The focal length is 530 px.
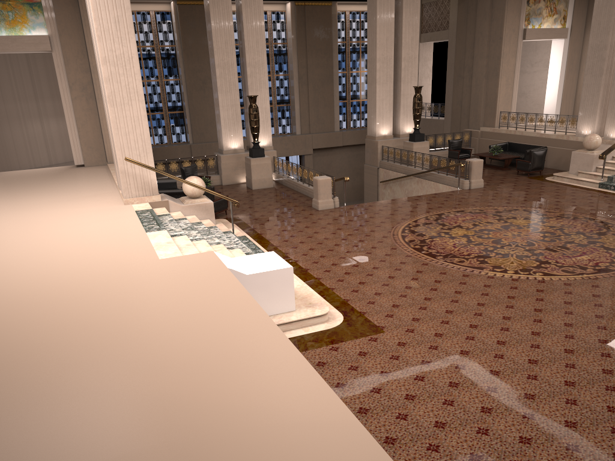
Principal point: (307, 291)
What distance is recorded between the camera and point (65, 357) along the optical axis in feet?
15.8

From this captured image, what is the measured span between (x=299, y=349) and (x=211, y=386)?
2.65 meters

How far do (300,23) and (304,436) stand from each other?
23941mm

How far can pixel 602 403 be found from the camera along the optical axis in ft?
17.9

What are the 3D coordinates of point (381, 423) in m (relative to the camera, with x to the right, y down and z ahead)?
(0.74, 1.33, 5.30)

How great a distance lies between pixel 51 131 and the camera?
21974mm

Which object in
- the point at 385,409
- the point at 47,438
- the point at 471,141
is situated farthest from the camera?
the point at 471,141

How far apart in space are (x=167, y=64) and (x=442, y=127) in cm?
1239

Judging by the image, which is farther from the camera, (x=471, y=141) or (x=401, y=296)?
(x=471, y=141)

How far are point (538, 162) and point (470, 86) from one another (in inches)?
257

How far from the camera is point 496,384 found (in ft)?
19.2

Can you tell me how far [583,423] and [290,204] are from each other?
34.9ft

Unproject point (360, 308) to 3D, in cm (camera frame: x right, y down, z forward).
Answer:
(79, 26, 791)

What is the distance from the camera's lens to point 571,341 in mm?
6694

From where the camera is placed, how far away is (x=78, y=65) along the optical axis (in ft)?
50.0

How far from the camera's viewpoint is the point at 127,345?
5.00 meters

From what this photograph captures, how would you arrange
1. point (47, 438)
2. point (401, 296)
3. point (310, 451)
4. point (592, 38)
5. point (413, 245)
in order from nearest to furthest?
point (310, 451)
point (47, 438)
point (401, 296)
point (413, 245)
point (592, 38)

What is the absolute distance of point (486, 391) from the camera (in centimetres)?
574

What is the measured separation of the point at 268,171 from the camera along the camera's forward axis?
16799 millimetres

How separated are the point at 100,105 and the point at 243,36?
16.5 feet

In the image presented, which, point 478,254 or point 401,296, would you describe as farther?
point 478,254

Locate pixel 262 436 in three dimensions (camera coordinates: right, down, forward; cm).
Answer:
(-31, 100, 364)

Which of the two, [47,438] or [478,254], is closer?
[47,438]
